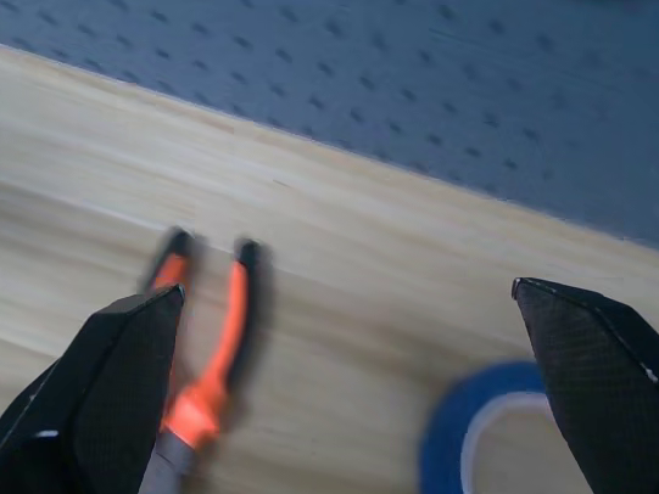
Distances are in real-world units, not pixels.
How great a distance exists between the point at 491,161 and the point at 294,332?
0.493 feet

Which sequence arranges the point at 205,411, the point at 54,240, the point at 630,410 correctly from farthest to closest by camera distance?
the point at 54,240, the point at 205,411, the point at 630,410

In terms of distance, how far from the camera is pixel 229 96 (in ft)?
0.942

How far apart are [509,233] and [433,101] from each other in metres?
0.097

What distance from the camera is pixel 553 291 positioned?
0.309ft

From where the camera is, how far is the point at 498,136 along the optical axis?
0.263 meters

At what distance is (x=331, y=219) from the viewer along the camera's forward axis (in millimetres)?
276

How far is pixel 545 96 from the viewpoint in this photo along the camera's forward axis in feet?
0.760

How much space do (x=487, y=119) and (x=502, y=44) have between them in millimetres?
48

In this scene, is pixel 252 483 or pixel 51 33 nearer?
pixel 252 483

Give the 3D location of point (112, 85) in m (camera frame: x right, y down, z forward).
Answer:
(-0.136, -0.101, 0.294)

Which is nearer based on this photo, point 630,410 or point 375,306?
point 630,410

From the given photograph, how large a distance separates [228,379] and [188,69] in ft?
0.585

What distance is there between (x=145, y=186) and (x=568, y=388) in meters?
0.232

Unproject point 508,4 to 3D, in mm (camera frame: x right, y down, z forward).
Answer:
(72, -97, 197)

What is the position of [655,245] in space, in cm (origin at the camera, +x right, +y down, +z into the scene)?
(19.9, -0.1, 30.0)

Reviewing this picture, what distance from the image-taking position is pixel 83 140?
267mm

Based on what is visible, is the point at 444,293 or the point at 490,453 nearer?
the point at 490,453

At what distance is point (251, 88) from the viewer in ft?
0.910

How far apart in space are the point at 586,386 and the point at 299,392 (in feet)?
0.499

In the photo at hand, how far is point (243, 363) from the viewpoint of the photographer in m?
0.215

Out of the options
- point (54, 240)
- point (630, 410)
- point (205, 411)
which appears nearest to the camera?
point (630, 410)

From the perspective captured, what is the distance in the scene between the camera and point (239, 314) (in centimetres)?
21.9
